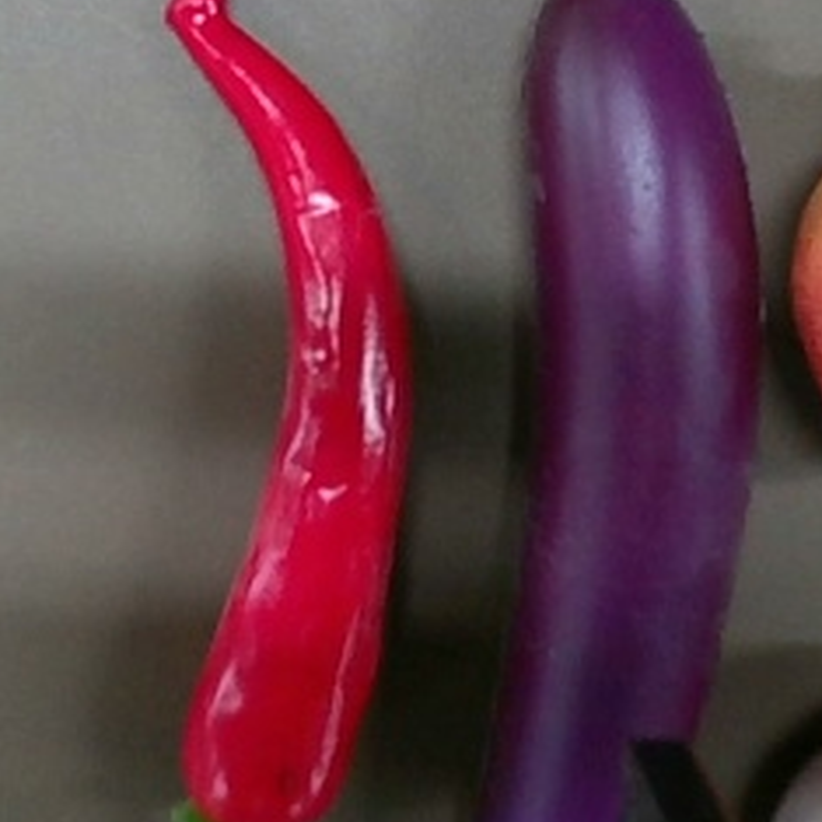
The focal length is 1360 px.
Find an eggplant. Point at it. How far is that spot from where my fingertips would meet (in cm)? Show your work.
Where the fingertips would meet: pixel (226, 765), depth ≈ 16.4 cm
Eggplant: pixel (645, 239), depth ≈ 23.3 cm
Ahead = object depth − fingertip depth = 23.3 − 16.4 = 6.9 cm
Right of the fingertips ≈ 6.8 cm
Down from the fingertips ≈ -6.5 cm
Total distance = √(ahead² + right² + down²) = √(6.9² + 6.8² + (-6.5)²) = 11.7 cm
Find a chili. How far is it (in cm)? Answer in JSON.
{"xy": [281, 694], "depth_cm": 24.4}
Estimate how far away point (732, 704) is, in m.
0.28
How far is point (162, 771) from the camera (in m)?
0.28
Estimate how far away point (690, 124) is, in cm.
23.2
